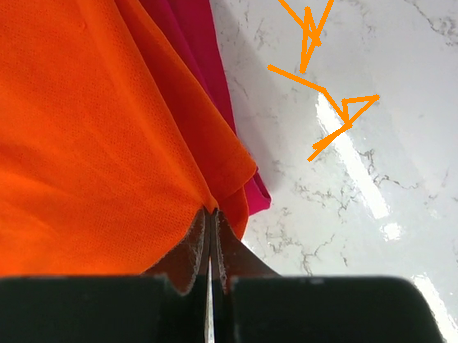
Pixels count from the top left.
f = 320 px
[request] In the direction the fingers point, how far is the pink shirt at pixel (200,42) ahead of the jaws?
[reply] 3.9 inches
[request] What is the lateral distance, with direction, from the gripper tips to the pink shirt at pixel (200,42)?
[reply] 0.2 inches left
